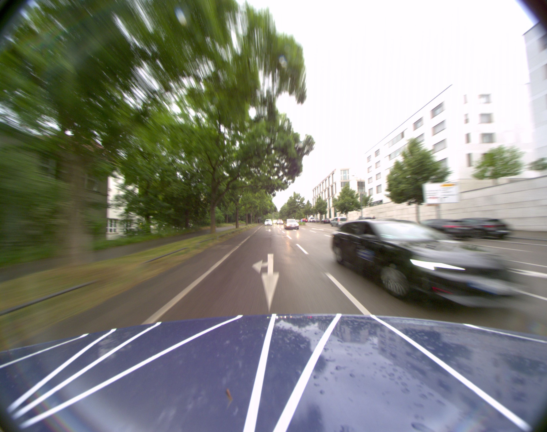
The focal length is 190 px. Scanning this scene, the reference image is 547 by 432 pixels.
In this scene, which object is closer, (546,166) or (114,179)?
(114,179)

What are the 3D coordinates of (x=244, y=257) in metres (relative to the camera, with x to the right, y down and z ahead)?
(-1.32, 1.72, 8.34)

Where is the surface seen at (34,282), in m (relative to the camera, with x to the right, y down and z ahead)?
(-4.96, 1.34, 3.97)

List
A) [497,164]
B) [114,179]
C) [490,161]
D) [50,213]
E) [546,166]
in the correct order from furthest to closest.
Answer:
[497,164], [490,161], [546,166], [114,179], [50,213]

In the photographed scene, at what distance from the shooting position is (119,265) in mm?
6257

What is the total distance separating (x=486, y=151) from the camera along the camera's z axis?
1077 inches

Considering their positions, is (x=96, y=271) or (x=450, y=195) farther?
(x=450, y=195)

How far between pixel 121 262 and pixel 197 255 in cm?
268

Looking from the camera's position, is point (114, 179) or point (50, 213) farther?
point (114, 179)

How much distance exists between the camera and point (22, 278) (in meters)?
5.34

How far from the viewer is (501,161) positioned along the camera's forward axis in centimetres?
2369

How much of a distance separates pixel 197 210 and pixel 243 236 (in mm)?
12330

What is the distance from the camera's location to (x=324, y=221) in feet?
170

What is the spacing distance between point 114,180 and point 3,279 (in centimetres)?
1067

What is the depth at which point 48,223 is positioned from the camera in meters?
7.95

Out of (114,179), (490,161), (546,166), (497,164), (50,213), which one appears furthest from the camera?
(497,164)

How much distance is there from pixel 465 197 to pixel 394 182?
28.3 ft

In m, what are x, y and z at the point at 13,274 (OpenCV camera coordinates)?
(-7.85, 1.71, 5.78)

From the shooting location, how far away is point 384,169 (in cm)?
4461

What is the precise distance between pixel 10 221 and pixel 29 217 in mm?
459

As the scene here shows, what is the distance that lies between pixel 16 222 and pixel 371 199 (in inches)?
1936

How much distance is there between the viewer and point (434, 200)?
18274 mm

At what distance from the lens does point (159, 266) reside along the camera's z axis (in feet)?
20.7
